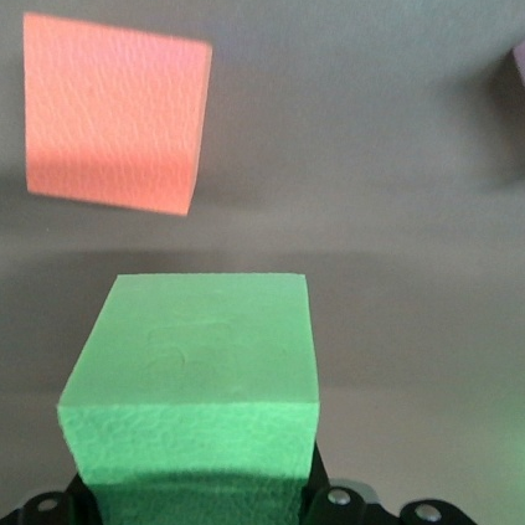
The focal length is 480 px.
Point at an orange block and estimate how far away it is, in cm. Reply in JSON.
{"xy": [116, 128], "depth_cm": 16.2}
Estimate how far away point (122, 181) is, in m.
0.170
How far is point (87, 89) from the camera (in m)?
0.157
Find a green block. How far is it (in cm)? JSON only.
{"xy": [194, 405], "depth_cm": 10.8}
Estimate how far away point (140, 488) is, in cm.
12.0
